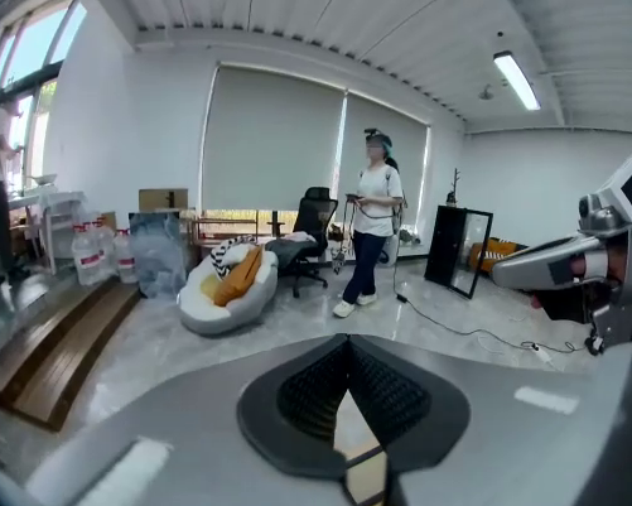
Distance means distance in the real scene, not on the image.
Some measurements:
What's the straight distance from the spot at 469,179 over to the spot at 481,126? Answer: That's roughly 1.06 metres.
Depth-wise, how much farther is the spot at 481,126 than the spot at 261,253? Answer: Something like 0.65 metres.
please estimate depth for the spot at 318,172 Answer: That's 2.40 metres.
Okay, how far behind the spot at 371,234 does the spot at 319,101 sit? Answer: The gap is 0.58 metres.
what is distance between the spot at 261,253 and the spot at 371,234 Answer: I'd say 0.93 metres.
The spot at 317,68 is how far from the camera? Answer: Somewhere near 1.81 metres.
